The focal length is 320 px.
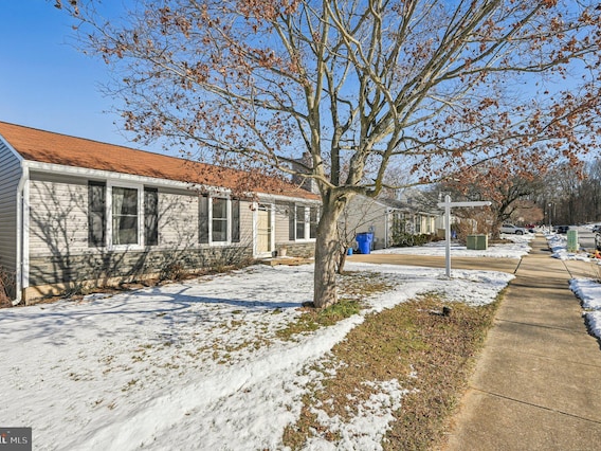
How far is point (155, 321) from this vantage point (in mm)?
5225

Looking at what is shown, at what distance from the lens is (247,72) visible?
4.31m

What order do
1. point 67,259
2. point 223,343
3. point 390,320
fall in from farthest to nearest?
1. point 67,259
2. point 390,320
3. point 223,343

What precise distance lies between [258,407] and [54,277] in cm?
673

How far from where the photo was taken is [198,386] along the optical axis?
10.1 ft

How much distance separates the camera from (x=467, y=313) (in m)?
5.83

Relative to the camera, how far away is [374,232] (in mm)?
21974

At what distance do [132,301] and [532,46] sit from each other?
8098 mm

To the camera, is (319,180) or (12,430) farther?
(319,180)

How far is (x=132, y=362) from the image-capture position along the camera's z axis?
3693mm

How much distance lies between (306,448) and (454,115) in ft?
17.4

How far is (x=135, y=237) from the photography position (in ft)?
28.3

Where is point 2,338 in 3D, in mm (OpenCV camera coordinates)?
(-4296, 1626, 4562)

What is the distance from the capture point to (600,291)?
710 centimetres

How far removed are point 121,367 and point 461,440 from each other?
345 centimetres

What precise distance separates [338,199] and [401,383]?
3032mm

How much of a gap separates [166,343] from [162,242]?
18.0ft

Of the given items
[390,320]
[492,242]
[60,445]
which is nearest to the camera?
[60,445]

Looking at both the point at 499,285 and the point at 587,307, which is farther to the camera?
the point at 499,285

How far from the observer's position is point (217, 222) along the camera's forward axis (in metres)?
10.8

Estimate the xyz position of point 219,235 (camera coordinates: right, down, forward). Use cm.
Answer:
(-277, 35, 1088)

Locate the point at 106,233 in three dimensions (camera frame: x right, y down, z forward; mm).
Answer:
(-4888, 202, 7990)

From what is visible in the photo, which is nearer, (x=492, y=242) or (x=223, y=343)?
(x=223, y=343)
